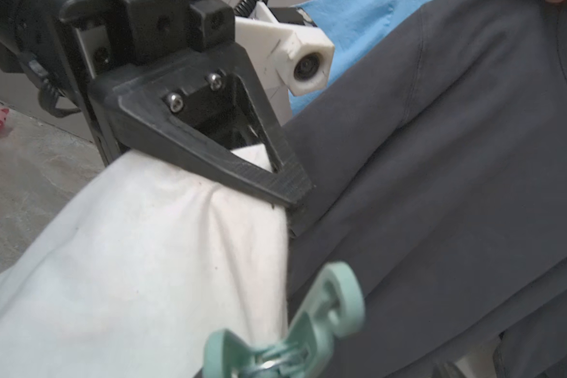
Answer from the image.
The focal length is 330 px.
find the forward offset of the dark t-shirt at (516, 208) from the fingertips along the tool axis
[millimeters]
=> Around 229 millimeters
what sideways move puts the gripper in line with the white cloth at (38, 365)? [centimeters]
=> 8.2 centimeters left
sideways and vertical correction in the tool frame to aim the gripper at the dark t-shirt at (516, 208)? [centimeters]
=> 19.2 centimeters right; 7.5 centimeters down
